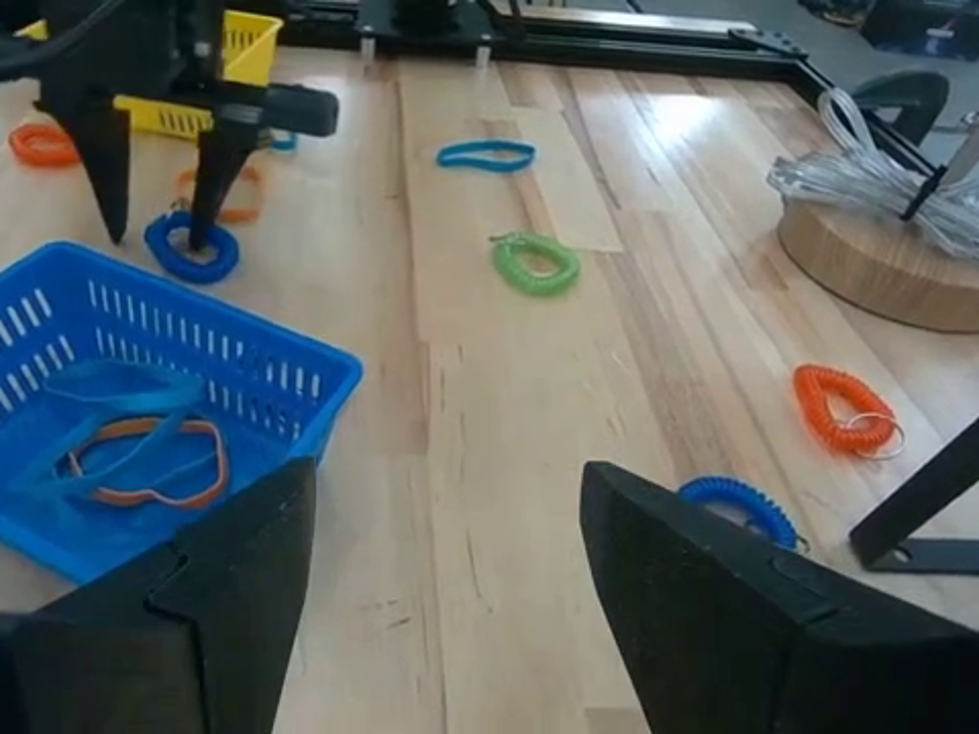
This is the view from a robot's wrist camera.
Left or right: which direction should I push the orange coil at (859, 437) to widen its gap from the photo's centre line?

right

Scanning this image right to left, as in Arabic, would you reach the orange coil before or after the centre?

before

